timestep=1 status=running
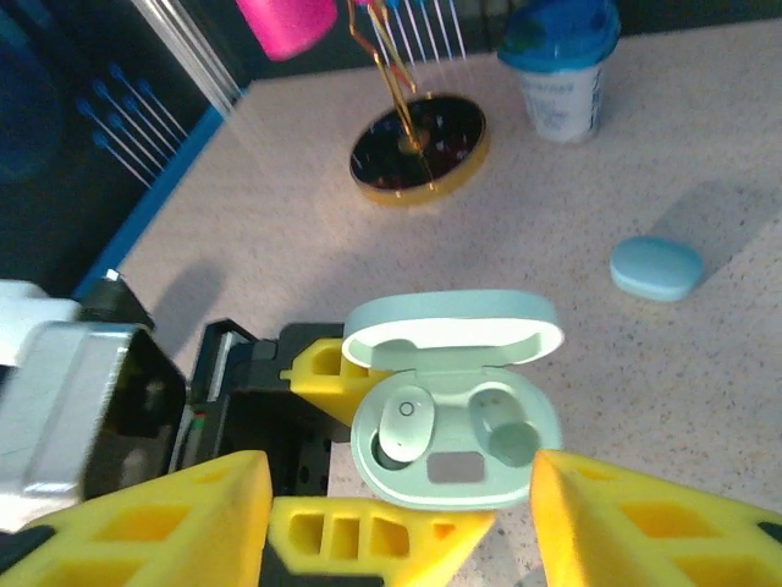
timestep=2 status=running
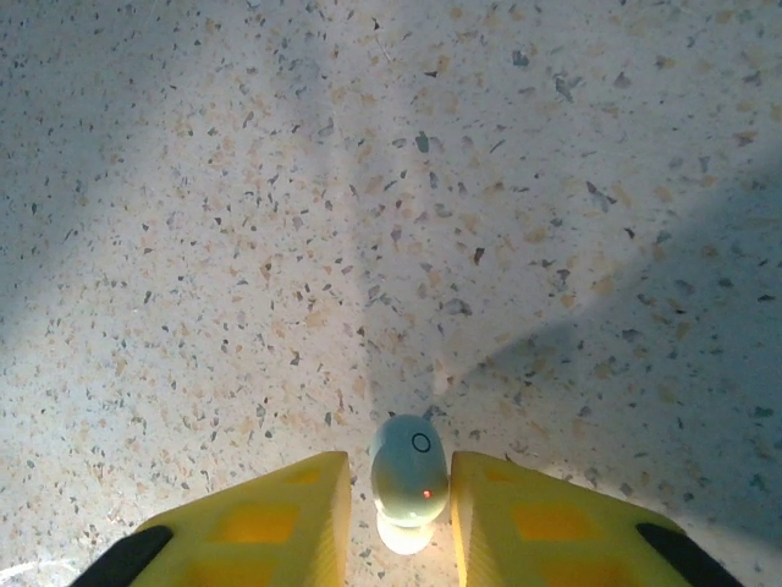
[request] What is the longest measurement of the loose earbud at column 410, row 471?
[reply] Around 2.9 cm.
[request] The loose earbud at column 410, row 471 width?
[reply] Around 1.4 cm.
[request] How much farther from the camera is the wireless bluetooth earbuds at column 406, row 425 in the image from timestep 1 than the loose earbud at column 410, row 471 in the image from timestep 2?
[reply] 4.7 cm.
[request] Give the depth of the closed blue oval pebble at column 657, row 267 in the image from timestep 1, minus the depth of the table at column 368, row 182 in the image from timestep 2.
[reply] 21.8 cm.
